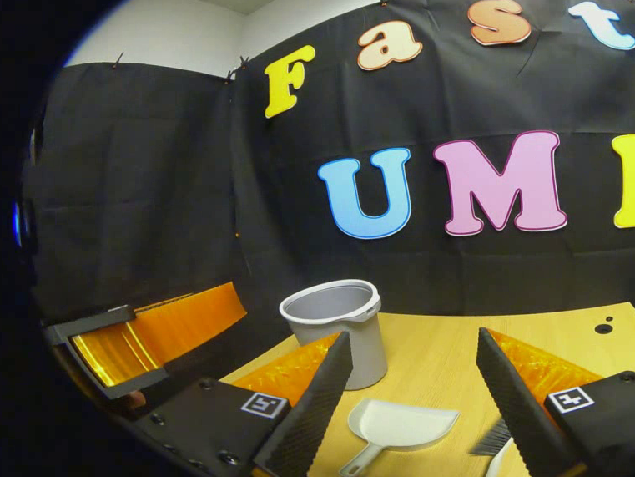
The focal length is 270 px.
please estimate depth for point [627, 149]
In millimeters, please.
221 mm
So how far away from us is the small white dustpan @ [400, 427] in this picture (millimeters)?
324 mm
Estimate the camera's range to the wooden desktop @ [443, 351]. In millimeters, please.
520 mm
